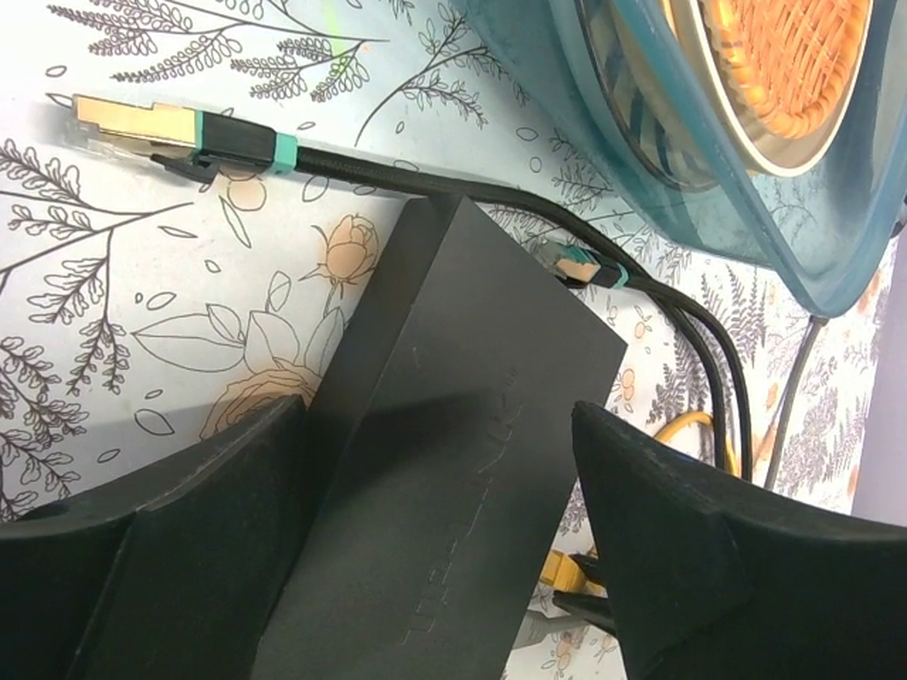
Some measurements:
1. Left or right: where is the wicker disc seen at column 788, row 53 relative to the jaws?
Right.
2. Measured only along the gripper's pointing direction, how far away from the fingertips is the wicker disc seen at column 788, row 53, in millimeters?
139 mm.
